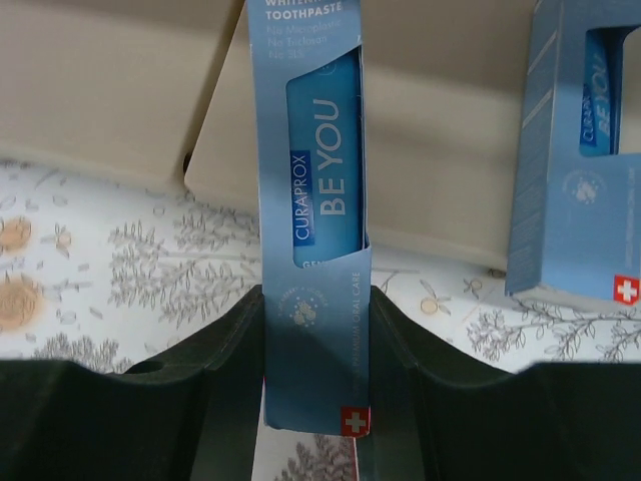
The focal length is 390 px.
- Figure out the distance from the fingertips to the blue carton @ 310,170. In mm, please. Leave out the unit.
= 48
